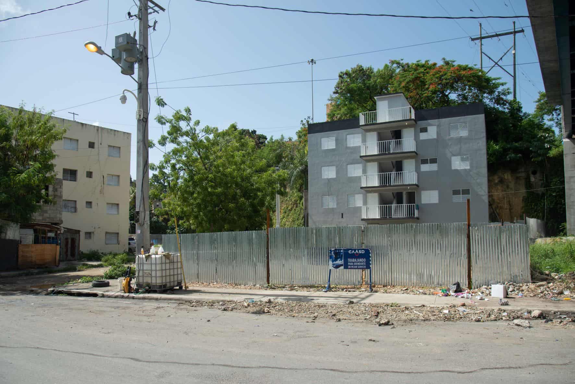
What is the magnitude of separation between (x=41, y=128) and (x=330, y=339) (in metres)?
21.1

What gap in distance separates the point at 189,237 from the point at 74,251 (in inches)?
880

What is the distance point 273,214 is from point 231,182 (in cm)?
1893

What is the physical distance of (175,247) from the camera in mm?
16500

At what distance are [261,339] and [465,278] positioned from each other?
745 cm

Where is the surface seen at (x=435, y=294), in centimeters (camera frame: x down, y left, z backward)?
(290, -419, -1196)

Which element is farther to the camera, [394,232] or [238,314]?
[394,232]

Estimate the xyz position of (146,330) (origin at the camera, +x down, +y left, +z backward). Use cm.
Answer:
(272, 278, -832)

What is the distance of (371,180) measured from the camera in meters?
36.0

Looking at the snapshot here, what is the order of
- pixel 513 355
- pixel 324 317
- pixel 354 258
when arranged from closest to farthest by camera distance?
1. pixel 513 355
2. pixel 324 317
3. pixel 354 258

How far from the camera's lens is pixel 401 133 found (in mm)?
36125

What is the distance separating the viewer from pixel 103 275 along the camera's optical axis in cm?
1977

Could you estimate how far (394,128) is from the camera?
36.1 m

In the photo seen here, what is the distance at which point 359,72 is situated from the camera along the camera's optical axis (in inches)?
1769

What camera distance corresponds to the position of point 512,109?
4150 centimetres

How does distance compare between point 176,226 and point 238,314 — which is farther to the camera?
point 176,226

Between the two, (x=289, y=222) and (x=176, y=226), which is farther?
(x=289, y=222)

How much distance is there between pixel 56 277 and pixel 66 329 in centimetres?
1474

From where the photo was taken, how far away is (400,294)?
12016 mm

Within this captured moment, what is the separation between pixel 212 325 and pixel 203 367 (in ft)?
10.4

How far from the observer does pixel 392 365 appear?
573 cm

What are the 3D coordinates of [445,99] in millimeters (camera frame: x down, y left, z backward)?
(-9033, -15387, -41250)

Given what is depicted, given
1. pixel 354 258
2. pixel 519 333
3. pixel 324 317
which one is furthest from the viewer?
pixel 354 258
